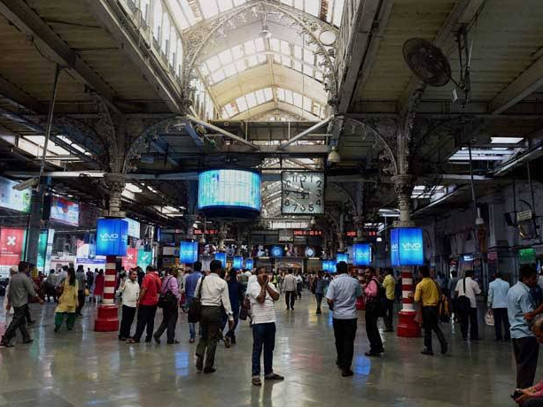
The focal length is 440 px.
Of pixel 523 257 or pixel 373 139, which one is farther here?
pixel 523 257

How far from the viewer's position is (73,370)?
685 centimetres

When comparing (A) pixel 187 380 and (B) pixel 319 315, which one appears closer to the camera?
(A) pixel 187 380

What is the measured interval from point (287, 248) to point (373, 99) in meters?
41.2

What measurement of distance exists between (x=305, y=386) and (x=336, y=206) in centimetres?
2229

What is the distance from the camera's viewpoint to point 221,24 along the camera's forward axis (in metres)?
11.4

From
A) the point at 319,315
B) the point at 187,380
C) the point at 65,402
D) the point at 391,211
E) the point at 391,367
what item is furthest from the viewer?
the point at 391,211

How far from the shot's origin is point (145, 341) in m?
9.78

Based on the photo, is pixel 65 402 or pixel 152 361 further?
pixel 152 361

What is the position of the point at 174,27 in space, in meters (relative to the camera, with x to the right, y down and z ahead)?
(-2.74, -5.00, 12.42)

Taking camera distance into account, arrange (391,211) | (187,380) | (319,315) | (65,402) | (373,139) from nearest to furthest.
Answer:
(65,402) < (187,380) < (373,139) < (319,315) < (391,211)

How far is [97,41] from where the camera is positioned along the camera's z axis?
8.86 metres

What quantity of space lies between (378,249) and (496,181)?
85.4ft

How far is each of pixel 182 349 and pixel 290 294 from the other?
34.3 feet

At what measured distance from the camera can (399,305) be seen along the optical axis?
23.0m

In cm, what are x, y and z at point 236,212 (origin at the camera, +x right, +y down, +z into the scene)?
(-119, 32, 1505)

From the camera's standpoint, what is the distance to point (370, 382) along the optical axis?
6311 mm

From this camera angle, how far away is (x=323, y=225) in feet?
132

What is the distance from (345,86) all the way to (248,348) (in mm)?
6378

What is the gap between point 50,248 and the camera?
79.9 ft

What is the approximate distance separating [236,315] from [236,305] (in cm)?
68

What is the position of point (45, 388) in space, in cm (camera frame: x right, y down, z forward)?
(-297, 244, 575)

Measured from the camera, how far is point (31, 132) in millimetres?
15704
